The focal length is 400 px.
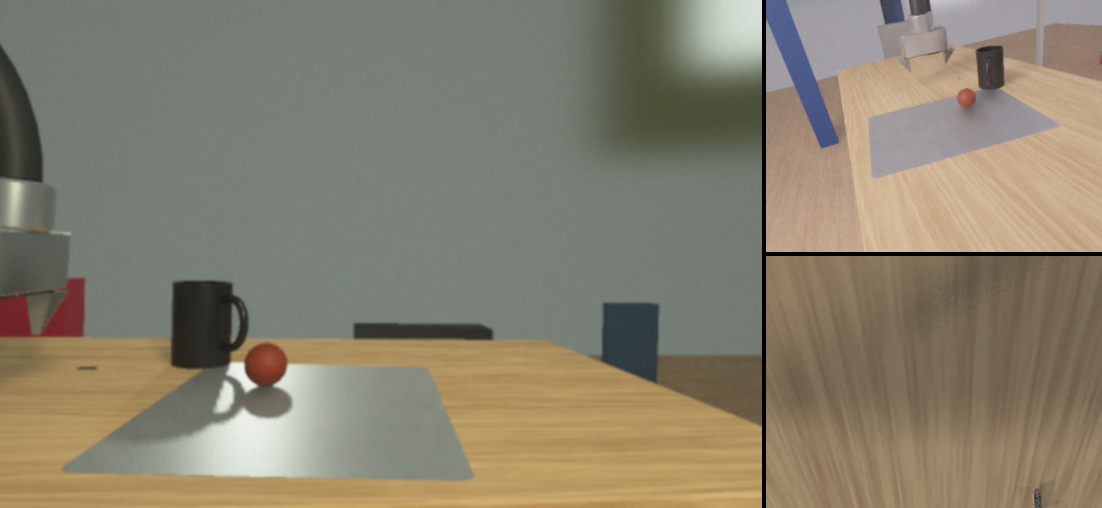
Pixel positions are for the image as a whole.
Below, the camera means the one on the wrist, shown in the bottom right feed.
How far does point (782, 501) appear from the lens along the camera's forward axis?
0.179 metres

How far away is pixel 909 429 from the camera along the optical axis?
159mm

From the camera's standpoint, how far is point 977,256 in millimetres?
122

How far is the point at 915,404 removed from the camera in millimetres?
152

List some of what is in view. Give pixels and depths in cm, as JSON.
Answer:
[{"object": "bolt", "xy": [1037, 504], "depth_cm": 19.1}]

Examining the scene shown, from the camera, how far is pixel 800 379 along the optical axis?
0.139 meters

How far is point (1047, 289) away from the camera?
131 mm

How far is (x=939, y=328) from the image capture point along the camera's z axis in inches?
5.26
